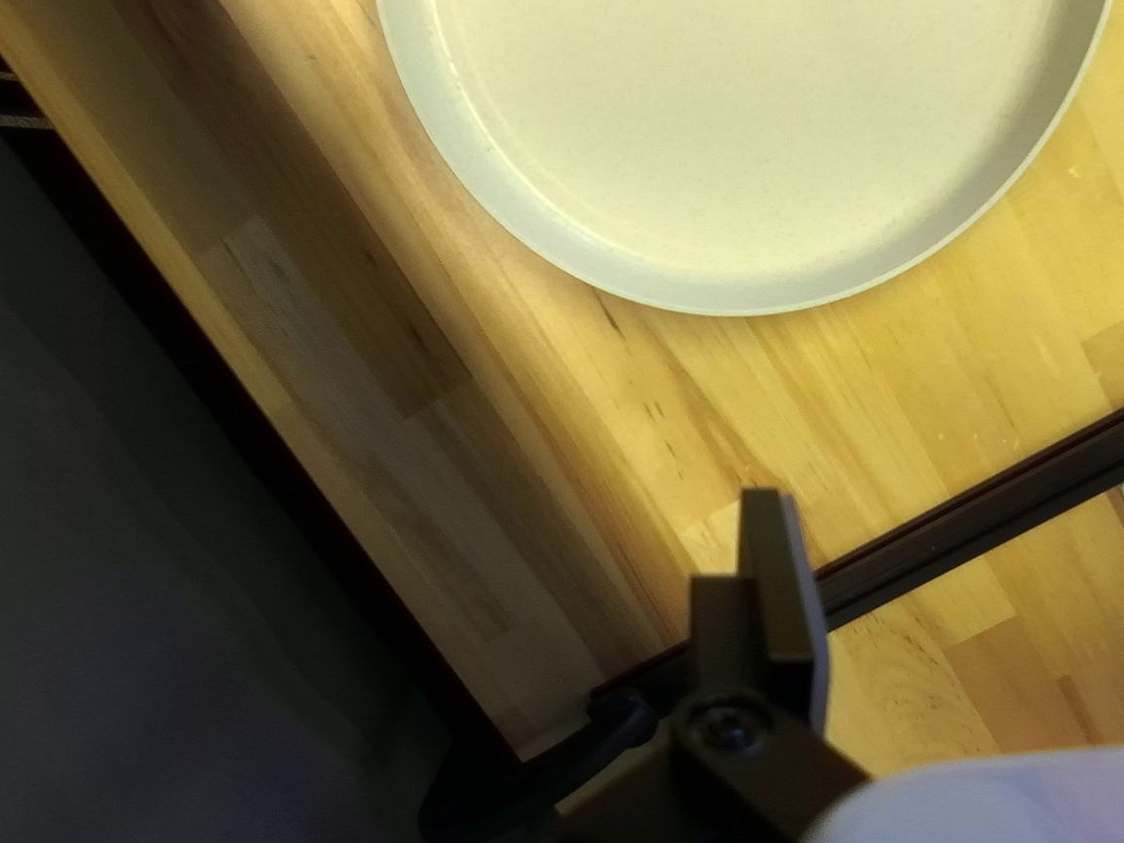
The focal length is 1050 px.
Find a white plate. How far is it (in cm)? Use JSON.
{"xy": [733, 142], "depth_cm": 38.2}
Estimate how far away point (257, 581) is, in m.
0.500
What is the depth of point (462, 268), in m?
0.408
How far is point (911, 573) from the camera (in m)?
0.432
